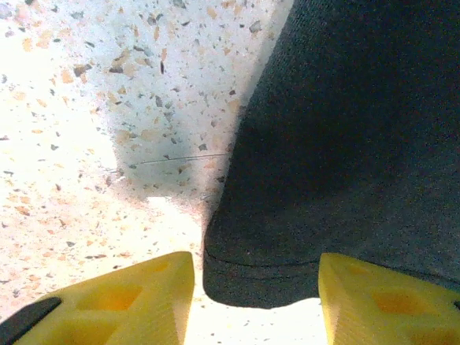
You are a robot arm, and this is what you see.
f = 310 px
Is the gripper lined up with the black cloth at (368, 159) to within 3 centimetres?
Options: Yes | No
No

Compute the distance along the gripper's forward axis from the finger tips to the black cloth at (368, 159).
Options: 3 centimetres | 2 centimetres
3 centimetres

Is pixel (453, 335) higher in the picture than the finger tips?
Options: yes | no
no

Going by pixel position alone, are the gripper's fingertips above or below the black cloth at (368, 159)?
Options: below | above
below

